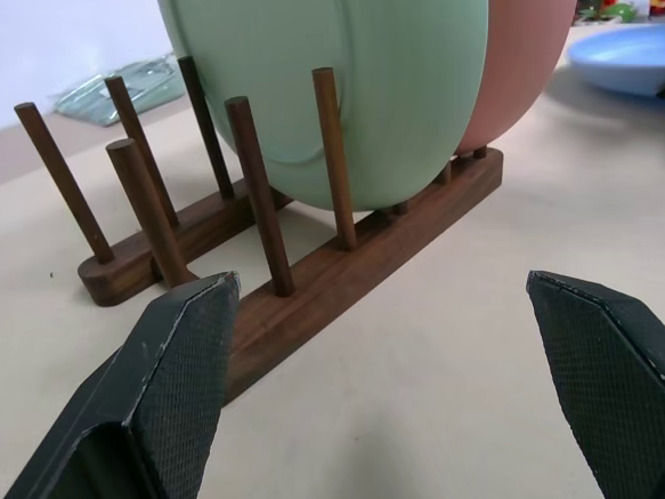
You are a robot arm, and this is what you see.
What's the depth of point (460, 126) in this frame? 0.167 meters, roughly.
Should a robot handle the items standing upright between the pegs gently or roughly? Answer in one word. Gently
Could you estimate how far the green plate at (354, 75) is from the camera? It's roughly 0.158 meters from the lens.
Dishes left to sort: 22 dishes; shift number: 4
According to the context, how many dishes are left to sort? 22 dishes
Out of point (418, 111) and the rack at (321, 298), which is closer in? Point (418, 111) sits closer.
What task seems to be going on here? Loading or unloading a dish rack
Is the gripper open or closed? The gripper is open.
